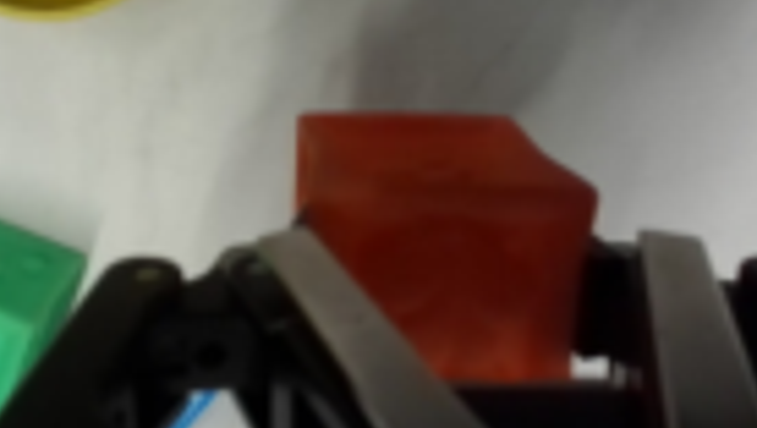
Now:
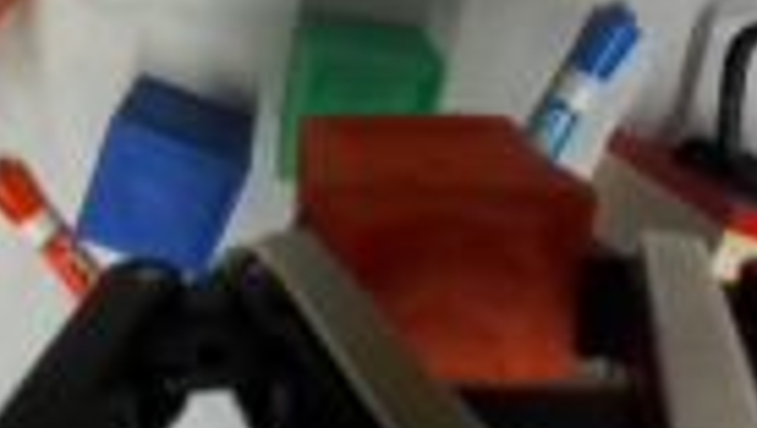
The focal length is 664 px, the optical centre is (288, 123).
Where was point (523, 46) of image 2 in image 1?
hidden
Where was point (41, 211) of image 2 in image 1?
out of view
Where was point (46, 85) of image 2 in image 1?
out of view
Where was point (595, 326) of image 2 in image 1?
on the gripper
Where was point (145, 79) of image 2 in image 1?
out of view
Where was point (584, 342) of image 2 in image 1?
on the gripper
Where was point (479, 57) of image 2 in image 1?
hidden
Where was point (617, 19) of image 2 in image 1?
hidden
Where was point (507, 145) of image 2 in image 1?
on the gripper
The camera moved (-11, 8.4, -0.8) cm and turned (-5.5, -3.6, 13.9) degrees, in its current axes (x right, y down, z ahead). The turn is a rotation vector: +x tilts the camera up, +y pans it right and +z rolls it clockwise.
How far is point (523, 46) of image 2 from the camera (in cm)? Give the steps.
In image 1: hidden, so can't triangulate
Estimated depth ≈ 28.6 cm
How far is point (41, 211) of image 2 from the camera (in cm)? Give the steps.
In image 1: out of view, so can't triangulate
Estimated depth ≈ 31.4 cm
